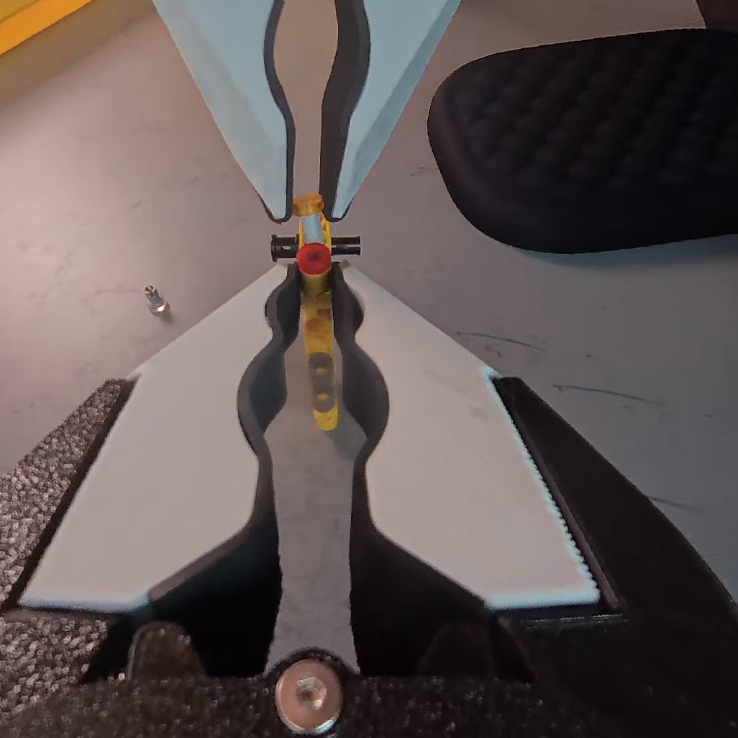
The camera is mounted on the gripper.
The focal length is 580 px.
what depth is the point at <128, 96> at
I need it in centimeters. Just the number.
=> 30.1
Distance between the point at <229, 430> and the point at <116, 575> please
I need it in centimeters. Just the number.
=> 2.6
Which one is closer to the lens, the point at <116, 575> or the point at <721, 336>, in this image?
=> point at <116, 575>
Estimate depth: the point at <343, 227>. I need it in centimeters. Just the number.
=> 25.6
